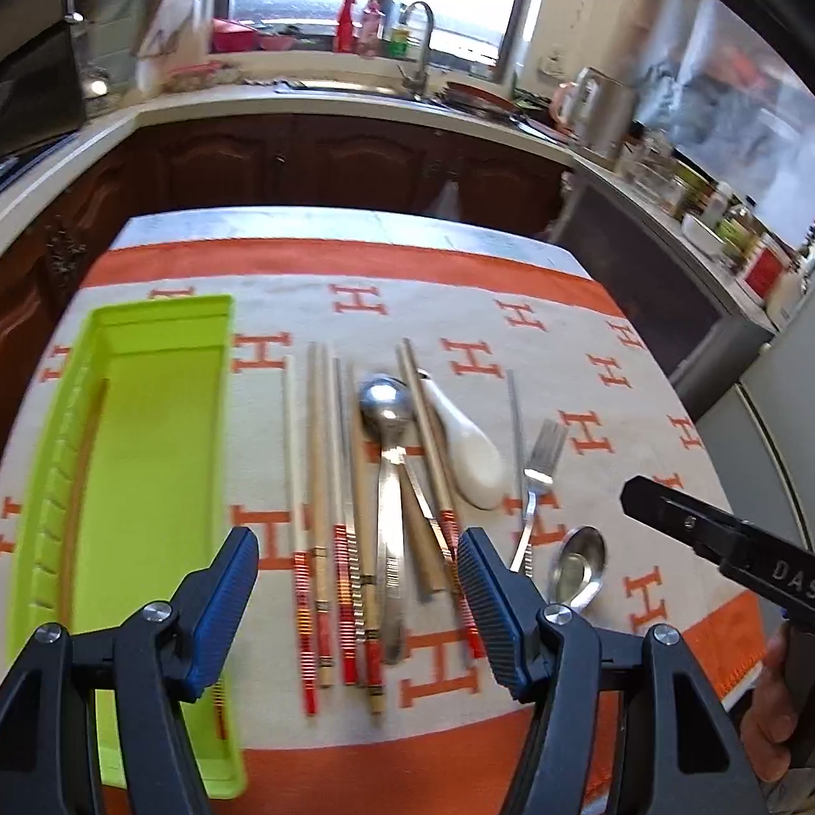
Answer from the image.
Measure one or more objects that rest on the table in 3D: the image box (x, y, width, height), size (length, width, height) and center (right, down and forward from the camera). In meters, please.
1. white ceramic spoon: [418, 369, 90, 141]; [0.098, 0.035, 0.018]; [0.037, 0.024, 0.274] m

